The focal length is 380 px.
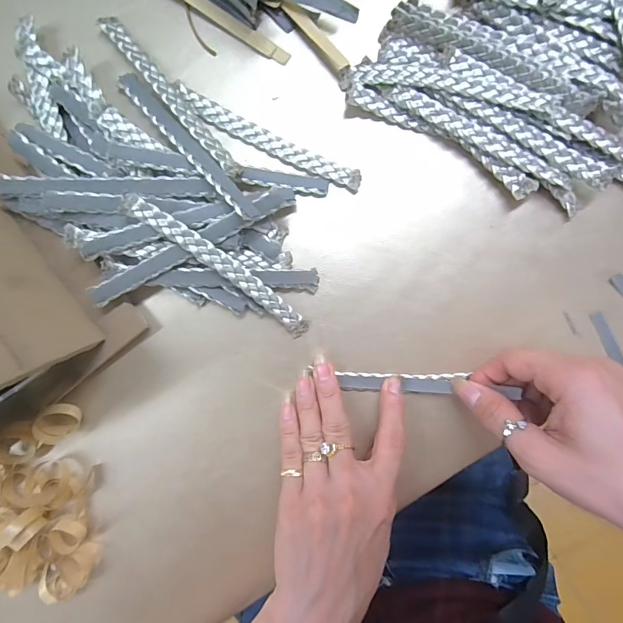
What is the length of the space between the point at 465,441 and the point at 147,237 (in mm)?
249

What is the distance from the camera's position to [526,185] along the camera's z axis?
24.6 centimetres

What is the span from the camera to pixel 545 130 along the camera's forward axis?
0.24 meters

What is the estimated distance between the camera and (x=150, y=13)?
0.25 meters

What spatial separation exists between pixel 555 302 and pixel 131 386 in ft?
0.97

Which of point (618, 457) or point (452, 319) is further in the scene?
point (452, 319)

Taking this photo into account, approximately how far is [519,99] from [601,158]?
0.07 metres

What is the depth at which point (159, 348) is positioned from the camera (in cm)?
26.6

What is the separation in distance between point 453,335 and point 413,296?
1.47 inches

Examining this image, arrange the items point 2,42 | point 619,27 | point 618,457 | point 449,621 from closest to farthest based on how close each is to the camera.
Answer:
point 618,457 < point 619,27 < point 2,42 < point 449,621

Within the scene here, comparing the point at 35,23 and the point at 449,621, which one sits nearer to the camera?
the point at 35,23

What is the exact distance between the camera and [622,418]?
0.610 ft

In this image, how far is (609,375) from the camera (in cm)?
19.6

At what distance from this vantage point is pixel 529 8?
9.39 inches

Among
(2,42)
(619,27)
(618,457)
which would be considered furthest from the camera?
(2,42)

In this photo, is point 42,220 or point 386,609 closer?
point 42,220

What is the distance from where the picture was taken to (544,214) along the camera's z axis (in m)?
0.26

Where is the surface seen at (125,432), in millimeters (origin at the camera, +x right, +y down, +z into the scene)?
(-130, 84, 267)

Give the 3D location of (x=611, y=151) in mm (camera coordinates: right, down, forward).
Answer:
(191, -102, 244)

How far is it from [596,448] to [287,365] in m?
0.18

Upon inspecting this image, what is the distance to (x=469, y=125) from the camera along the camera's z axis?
0.24 metres

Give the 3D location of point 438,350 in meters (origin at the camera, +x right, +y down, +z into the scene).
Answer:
(0.087, 0.026, 0.263)

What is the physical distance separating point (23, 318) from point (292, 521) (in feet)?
0.62
